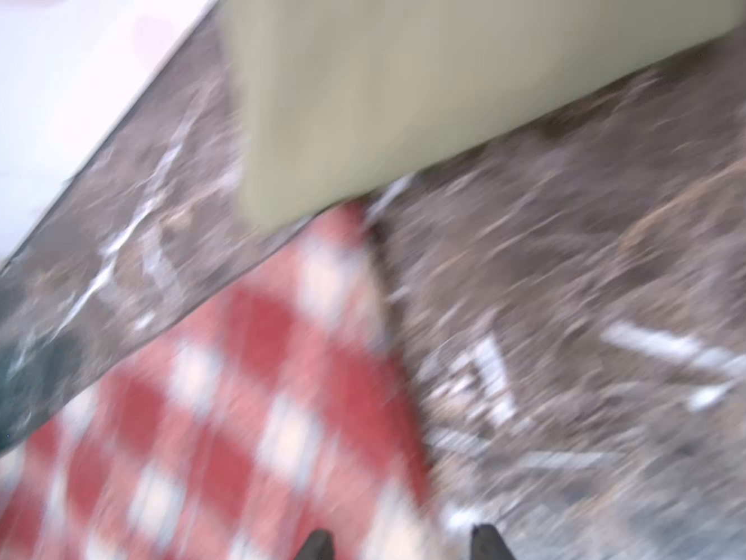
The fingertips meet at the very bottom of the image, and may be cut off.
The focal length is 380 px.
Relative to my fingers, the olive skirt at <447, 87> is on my right.
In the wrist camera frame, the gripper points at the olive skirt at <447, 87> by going up.
